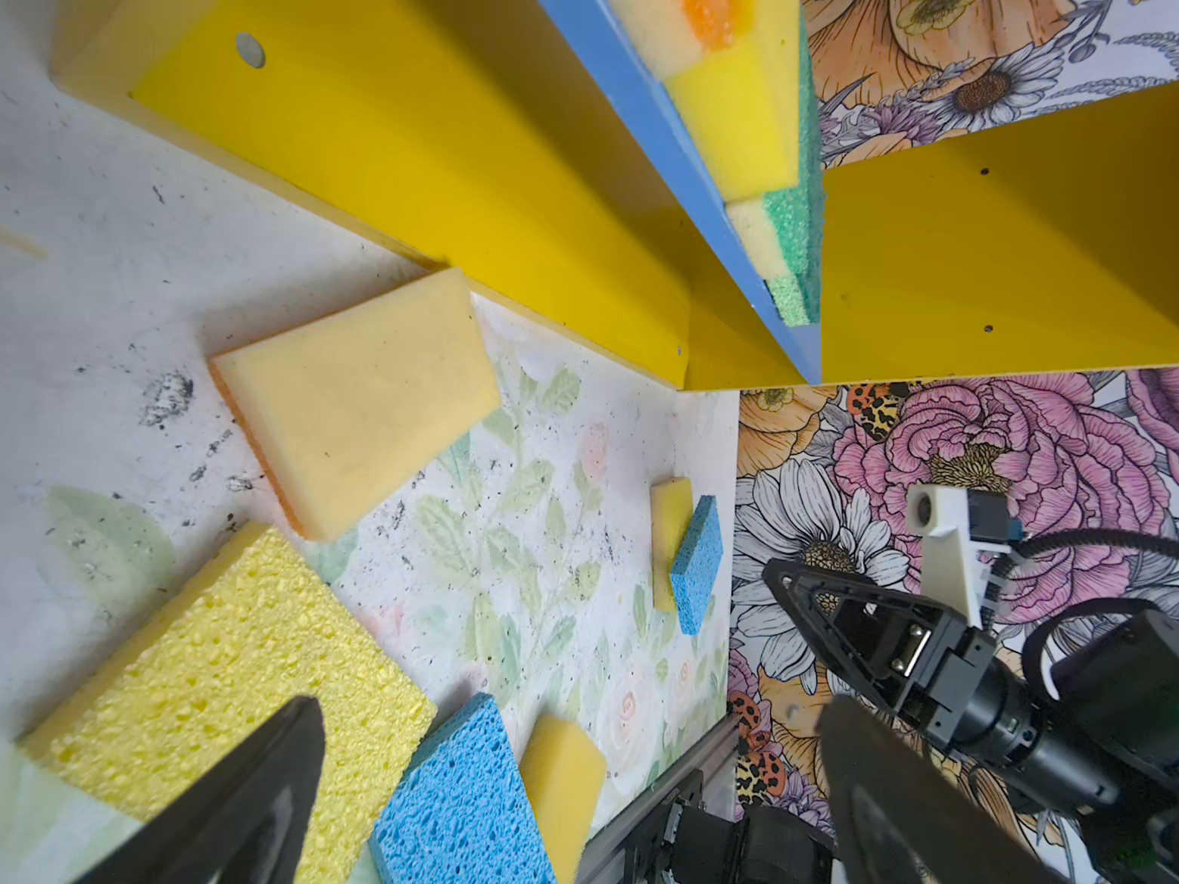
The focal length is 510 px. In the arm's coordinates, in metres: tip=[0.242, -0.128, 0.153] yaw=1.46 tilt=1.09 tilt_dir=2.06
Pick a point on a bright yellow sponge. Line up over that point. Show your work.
Bright yellow sponge: pixel (257, 638)
Where the gripper would land: (222, 623)
Offset right in the picture ~ 0.012 m
Offset up in the picture ~ -0.007 m
Picture right, in the arm's axes = (cos(yaw), sin(yaw)) = (cos(1.46), sin(1.46)) = (0.111, 0.994)
Picture up, in the arm's axes = (-sin(yaw), cos(yaw)) = (-0.994, 0.111)
Move = offset right * picture right + offset up * picture up = 0.012 * (0.111, 0.994) + (-0.007) * (-0.994, 0.111) = (0.008, 0.011) m
Target = tip + move = (0.242, -0.128) + (0.008, 0.011) = (0.250, -0.117) m
Length of the move = sqrt(0.008**2 + 0.011**2) = 0.014 m
Lined up before the move (within 0.02 m)? 0.014 < 0.02, so yes
